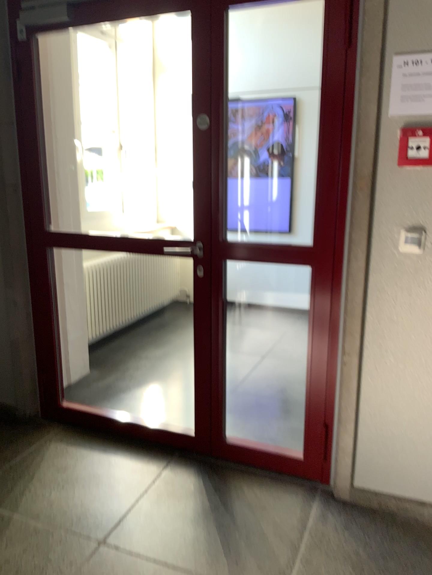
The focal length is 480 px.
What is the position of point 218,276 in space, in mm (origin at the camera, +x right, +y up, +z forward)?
(6, 44, 2215)

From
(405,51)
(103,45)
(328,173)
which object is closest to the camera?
(405,51)

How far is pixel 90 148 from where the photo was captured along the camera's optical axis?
4312mm

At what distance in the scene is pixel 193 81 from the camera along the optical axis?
205cm

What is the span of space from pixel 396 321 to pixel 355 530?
0.86 metres

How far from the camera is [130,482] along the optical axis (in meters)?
2.24

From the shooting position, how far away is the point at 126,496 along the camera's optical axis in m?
2.14

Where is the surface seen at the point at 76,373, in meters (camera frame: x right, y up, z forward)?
(-0.96, -0.59, 3.30)

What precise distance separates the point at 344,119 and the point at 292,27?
3080 mm

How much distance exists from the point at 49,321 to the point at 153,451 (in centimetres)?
90

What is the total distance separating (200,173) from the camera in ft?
6.96

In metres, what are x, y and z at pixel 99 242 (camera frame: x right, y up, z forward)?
(-0.60, 0.22, 2.47)

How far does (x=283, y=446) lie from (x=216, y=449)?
1.11ft

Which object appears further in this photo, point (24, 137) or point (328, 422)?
point (24, 137)

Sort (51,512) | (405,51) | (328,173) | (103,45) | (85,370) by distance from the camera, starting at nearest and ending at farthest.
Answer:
1. (405,51)
2. (328,173)
3. (51,512)
4. (85,370)
5. (103,45)

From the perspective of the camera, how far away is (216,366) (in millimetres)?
2307

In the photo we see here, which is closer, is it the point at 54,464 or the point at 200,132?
the point at 200,132

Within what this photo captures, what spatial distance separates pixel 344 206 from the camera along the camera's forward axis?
1.94 meters

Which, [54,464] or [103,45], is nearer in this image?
[54,464]

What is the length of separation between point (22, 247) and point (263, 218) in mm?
2758

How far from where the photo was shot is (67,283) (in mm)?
3064

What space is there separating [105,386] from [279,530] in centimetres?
165

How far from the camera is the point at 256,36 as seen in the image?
4562mm
